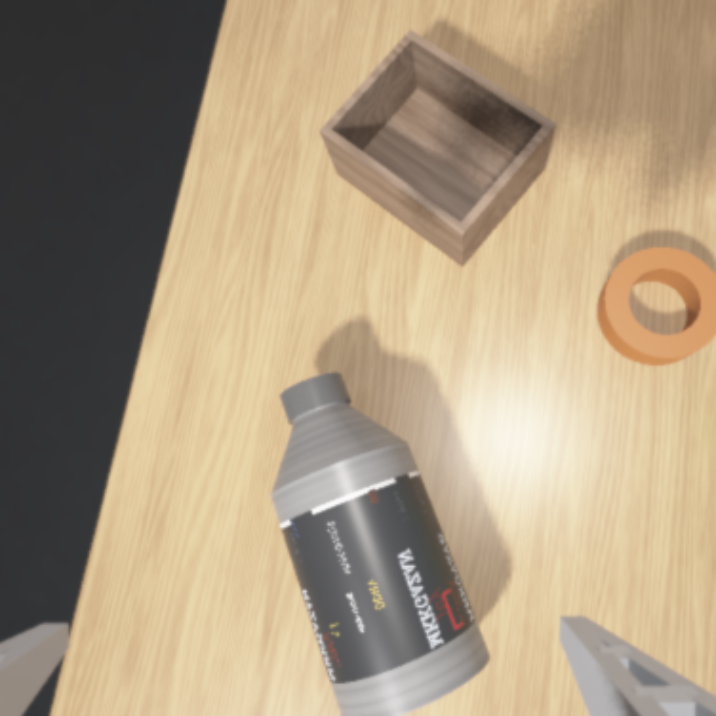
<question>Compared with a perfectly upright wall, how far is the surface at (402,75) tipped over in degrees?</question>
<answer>0</answer>
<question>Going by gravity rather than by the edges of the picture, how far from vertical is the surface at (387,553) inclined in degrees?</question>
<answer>69</answer>
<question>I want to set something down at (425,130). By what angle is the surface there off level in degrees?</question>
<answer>0</answer>
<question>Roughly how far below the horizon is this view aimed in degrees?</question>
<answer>75</answer>
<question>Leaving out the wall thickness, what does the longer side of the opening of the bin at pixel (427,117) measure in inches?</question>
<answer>3</answer>
